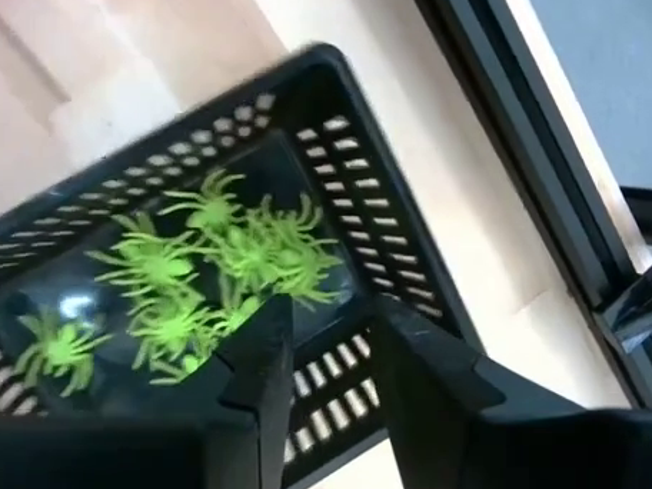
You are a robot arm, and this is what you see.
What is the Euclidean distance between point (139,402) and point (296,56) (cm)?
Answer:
The distance is about 13.7 cm.
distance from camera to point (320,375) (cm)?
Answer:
That's 17.7 cm.
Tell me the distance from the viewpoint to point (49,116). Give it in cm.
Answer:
I'd estimate 15.5 cm.
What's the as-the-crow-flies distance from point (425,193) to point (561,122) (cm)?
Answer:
5.8 cm
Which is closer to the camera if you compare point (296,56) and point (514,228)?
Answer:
The closer one is point (296,56).
